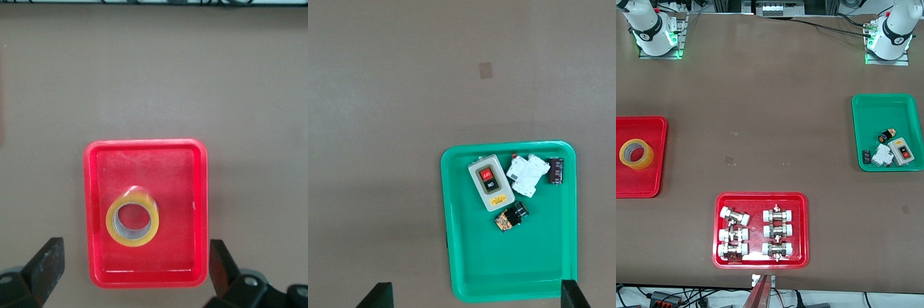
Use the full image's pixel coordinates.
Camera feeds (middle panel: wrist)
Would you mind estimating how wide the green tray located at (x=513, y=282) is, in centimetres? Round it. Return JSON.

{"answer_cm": 27}

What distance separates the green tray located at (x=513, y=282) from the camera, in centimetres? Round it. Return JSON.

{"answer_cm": 62}

